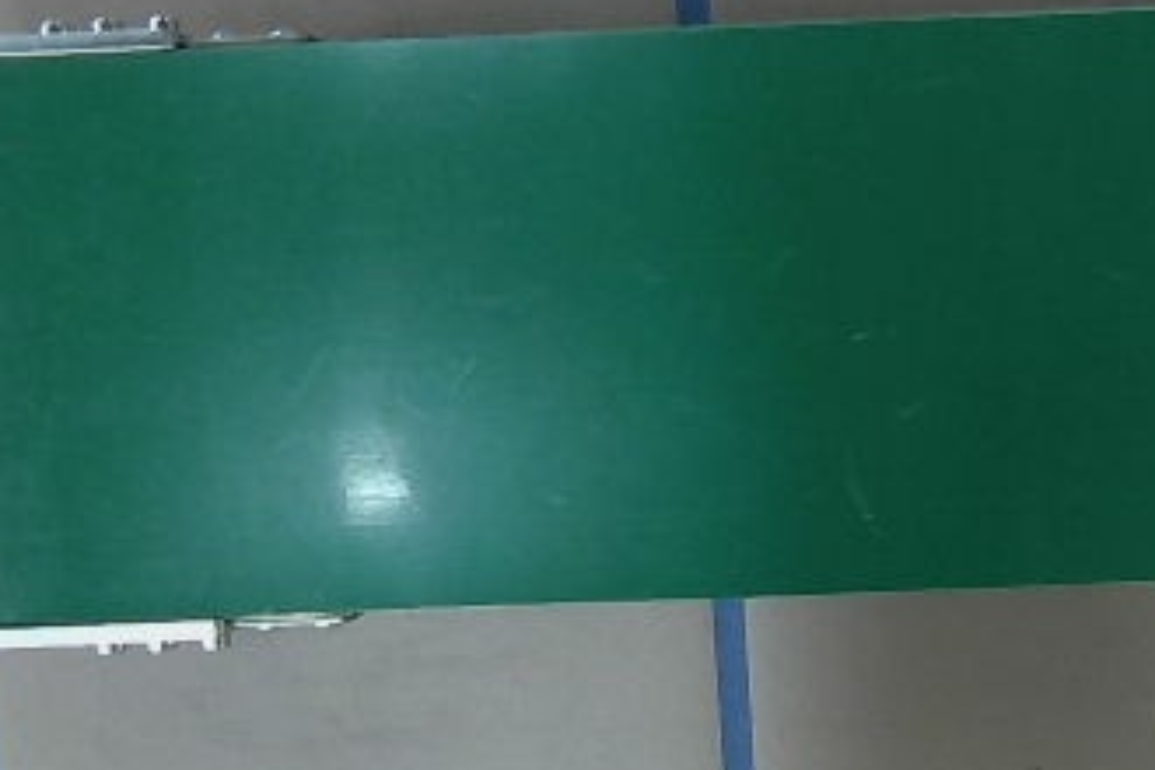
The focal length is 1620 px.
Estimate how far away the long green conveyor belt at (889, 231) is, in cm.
42.2
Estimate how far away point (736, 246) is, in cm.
42.3
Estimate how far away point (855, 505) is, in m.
0.431
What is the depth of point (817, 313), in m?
0.425
